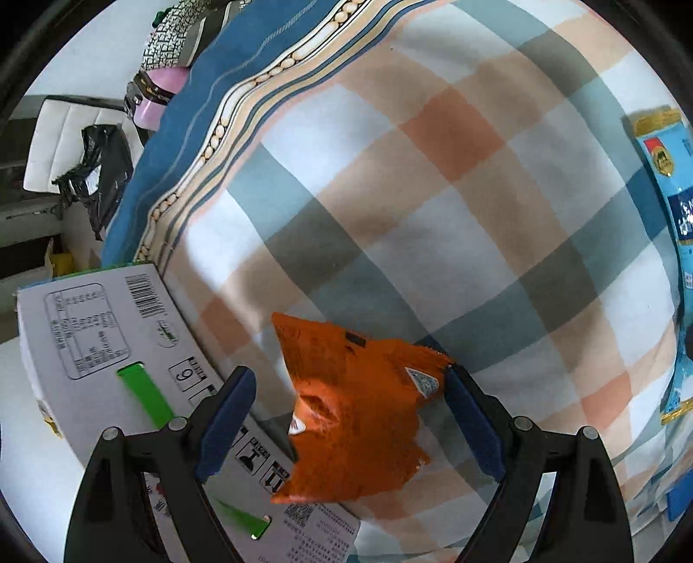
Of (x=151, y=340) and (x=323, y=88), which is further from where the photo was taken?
(x=151, y=340)

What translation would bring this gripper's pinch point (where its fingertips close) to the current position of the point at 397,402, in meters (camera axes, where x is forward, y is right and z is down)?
(-0.040, 0.018, 0.005)

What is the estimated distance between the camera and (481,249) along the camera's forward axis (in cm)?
9.3

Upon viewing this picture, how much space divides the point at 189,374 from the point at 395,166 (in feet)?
0.501

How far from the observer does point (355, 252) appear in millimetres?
109

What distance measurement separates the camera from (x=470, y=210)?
91mm

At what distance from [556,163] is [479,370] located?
9.4cm

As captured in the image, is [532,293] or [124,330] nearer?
[532,293]

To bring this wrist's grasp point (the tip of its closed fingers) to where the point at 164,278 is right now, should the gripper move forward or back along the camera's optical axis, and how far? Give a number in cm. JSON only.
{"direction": "forward", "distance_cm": 2.3}

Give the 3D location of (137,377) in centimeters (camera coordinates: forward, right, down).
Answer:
(10.2, -11.1, 4.4)

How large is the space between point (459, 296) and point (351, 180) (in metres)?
0.064

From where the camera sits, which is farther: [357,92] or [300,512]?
[300,512]

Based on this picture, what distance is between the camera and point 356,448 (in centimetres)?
8.6

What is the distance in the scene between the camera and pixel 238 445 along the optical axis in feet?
0.415

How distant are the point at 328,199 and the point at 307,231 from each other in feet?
0.055

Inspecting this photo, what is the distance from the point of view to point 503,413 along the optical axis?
0.072 m

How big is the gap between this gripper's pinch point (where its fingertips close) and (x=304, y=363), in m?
0.042

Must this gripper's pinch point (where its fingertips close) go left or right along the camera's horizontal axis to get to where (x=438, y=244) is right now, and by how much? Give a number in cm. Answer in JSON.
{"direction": "right", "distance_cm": 3.5}

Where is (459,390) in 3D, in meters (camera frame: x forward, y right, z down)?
(0.090, 0.042, 0.037)

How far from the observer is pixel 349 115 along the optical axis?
9.4 centimetres

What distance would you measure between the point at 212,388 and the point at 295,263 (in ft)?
0.305

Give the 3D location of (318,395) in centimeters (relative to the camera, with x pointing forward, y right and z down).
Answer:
(8.8, -1.1, 3.6)

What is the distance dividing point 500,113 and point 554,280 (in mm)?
70

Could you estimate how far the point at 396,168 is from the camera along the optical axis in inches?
3.74

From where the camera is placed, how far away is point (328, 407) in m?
0.088
